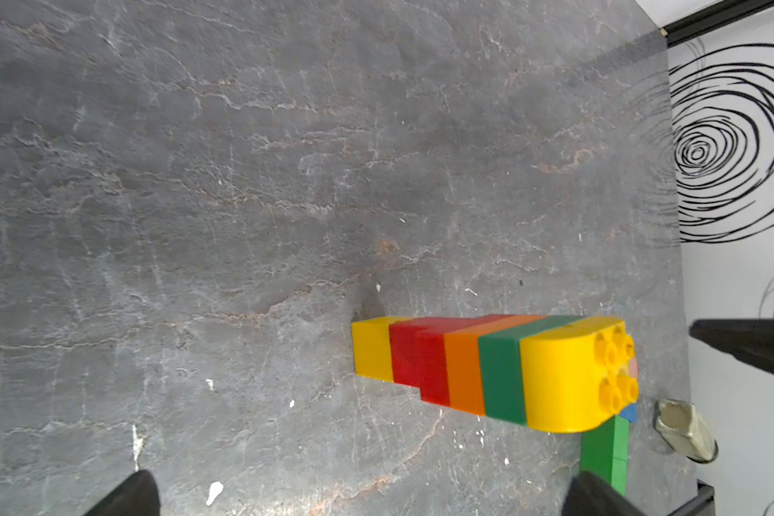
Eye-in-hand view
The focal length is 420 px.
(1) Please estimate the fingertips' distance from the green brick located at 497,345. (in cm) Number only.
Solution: 9.2
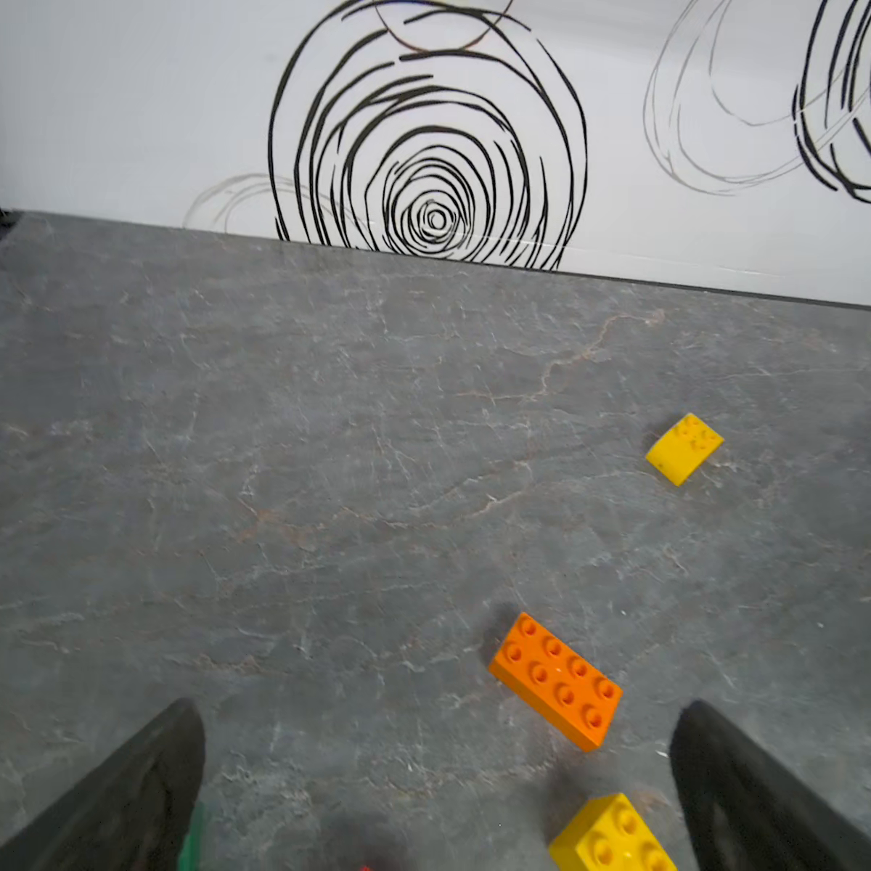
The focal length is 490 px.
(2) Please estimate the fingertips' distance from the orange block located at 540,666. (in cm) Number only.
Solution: 17.9
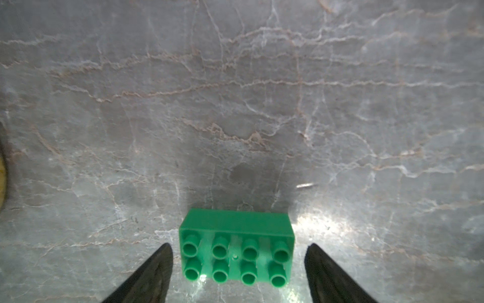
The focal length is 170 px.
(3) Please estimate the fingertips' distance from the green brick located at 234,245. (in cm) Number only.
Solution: 0.8
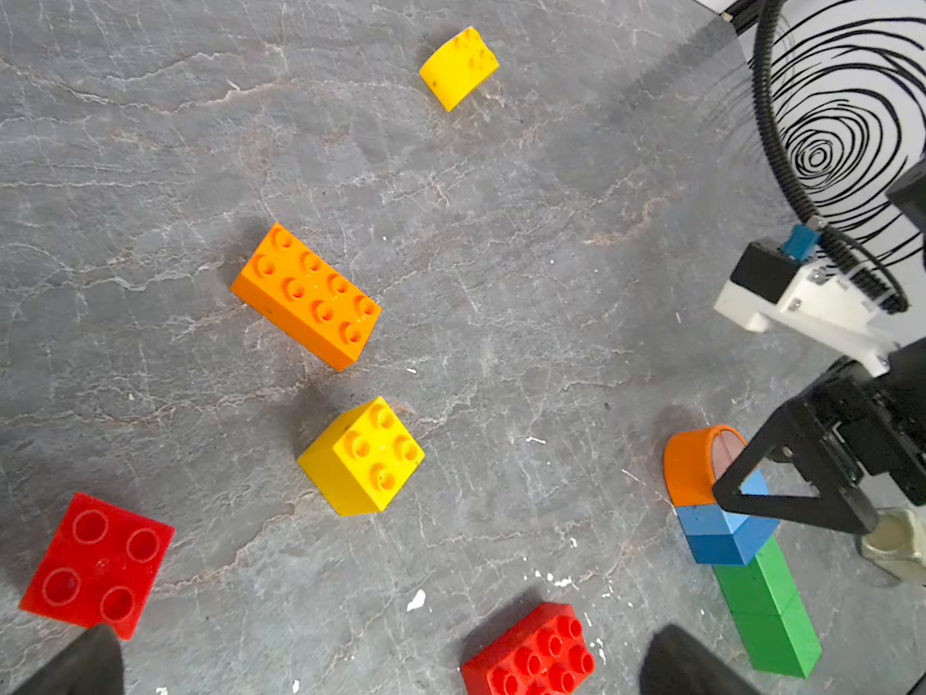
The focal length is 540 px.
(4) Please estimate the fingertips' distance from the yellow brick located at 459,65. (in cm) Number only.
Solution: 33.9
